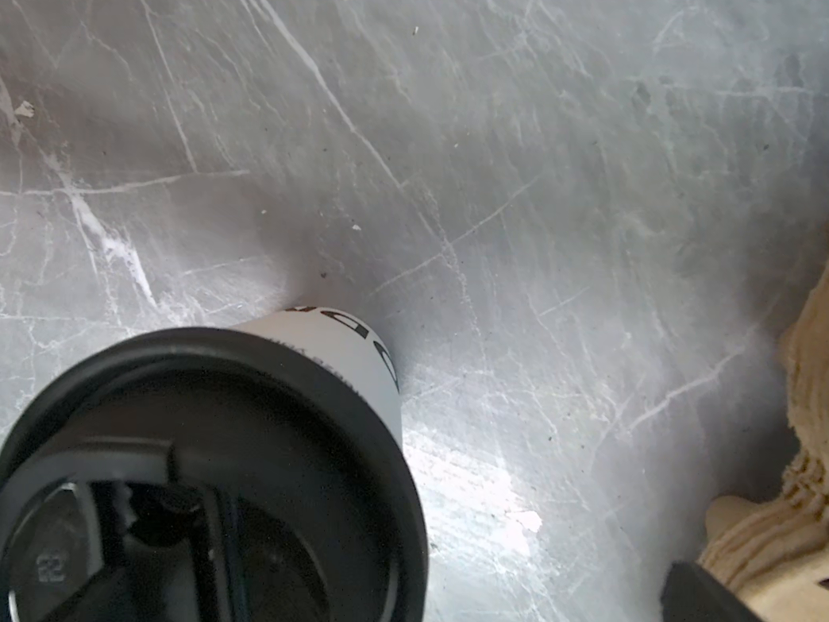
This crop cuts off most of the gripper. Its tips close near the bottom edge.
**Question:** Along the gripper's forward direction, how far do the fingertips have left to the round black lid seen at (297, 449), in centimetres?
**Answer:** 0.9 cm

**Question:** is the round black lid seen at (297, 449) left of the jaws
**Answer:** yes

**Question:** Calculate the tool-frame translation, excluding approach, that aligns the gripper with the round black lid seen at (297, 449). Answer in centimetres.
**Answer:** left by 1.9 cm; up by 2.3 cm

